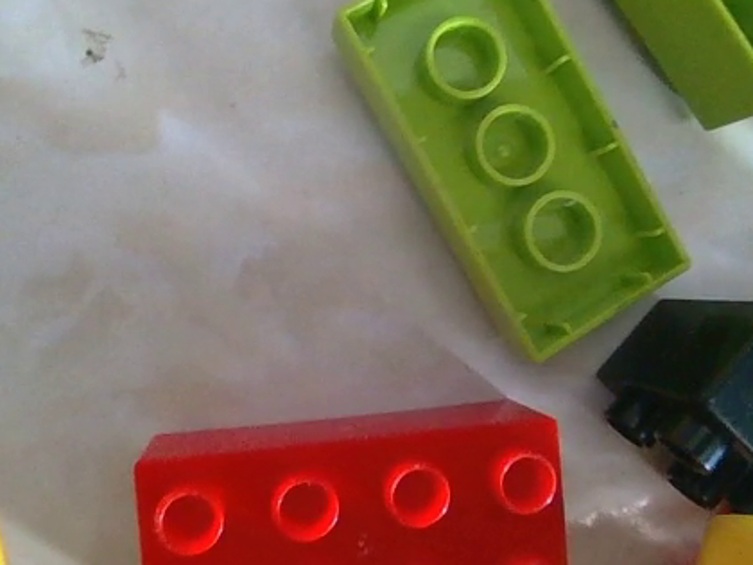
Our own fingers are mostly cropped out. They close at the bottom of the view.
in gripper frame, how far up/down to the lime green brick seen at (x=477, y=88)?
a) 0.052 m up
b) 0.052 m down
a
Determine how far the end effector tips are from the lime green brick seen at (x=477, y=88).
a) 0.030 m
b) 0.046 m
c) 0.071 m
c
